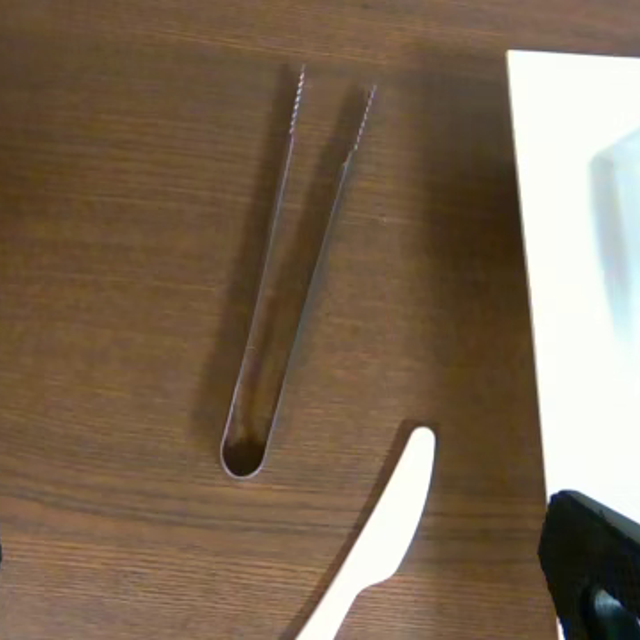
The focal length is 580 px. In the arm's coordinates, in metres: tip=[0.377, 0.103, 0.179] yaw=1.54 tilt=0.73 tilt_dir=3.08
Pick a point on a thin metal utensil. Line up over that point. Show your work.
Thin metal utensil: pixel (246, 438)
Going straight down, the gripper lands at: (261, 498)
Gap right in the picture ≈ -0.008 m
Gap up in the picture ≈ 0.028 m
Picture right, in the arm's axes = (cos(yaw), sin(yaw)) = (cos(1.54), sin(1.54)) = (0.031, 1.000)
Picture up, in the arm's axes = (-sin(yaw), cos(yaw)) = (-1.000, 0.031)
Move = gap right × picture right + gap up × picture up = -0.008 × (0.031, 1.000) + 0.028 × (-1.000, 0.031) = (-0.028, -0.007) m
New position = tip + move = (0.377, 0.103) + (-0.028, -0.007) = (0.349, 0.096) m
Distance to move = √((-0.028)² + (-0.007)²) = 0.029 m
Lined up before moving (within 0.02 m)? 0.029 ≥ 0.02, so no
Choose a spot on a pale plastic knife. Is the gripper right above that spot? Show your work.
Pale plastic knife: pixel (381, 548)
Going straight down, the gripper lands at: (261, 498)
Gap right in the picture ≈ 0.057 m
Gap up in the picture ≈ -0.023 m
Picture right, in the arm's axes = (cos(yaw), sin(yaw)) = (cos(1.54), sin(1.54)) = (0.031, 1.000)
Picture up, in the arm's axes = (-sin(yaw), cos(yaw)) = (-1.000, 0.031)
Move = gap right × picture right + gap up × picture up = 0.057 × (0.031, 1.000) + (-0.023) × (-1.000, 0.031) = (0.025, 0.056) m
New position = tip + move = (0.377, 0.103) + (0.025, 0.056) = (0.402, 0.159) m
Distance to move = √(0.025² + 0.056²) = 0.061 m
Lined up (within 0.02 m)? 0.061 ≥ 0.02, so no
